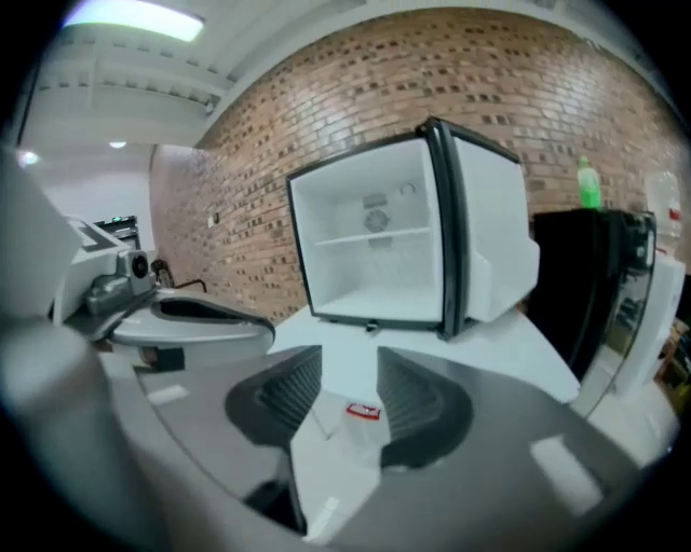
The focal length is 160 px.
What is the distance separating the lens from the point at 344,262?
2.187 ft

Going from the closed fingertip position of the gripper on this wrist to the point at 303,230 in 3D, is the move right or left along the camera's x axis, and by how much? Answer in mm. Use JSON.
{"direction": "left", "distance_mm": 126}

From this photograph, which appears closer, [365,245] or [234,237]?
[365,245]

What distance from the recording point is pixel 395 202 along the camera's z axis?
524 millimetres

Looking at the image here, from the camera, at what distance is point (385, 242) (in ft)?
1.89

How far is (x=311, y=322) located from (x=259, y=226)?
87.6cm

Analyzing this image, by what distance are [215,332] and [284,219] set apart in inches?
39.51

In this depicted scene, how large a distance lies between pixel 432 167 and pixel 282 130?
1025 mm

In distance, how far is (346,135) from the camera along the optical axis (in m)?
0.68

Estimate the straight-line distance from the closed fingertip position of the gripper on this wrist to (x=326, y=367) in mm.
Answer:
300

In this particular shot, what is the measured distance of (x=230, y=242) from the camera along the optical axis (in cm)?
126.9

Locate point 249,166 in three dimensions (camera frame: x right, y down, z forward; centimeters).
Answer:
(-71.9, -76.4, 97.0)

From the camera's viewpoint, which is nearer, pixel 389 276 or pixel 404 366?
pixel 404 366

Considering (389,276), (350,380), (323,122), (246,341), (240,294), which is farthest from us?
(240,294)

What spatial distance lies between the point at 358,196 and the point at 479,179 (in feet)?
1.30

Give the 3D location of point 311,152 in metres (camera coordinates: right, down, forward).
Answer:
(-0.200, -0.650, 0.771)

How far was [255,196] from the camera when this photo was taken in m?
1.01

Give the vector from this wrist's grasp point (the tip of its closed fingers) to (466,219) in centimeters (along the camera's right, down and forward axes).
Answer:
(23.3, -15.0, 15.5)

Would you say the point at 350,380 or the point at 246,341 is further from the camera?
the point at 350,380

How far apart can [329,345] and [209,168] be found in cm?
199.6

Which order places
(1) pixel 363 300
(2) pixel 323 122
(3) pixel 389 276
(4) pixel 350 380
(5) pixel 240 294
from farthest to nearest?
(5) pixel 240 294
(2) pixel 323 122
(3) pixel 389 276
(1) pixel 363 300
(4) pixel 350 380

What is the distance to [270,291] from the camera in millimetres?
1190

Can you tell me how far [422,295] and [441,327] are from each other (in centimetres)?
14.2

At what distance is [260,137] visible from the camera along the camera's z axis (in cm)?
86.9

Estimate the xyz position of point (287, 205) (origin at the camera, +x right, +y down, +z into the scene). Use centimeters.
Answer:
(-36.6, -39.7, 92.1)

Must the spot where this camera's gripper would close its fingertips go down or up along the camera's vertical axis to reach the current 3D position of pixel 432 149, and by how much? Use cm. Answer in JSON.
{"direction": "up", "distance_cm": 29.4}

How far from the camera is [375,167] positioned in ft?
1.32
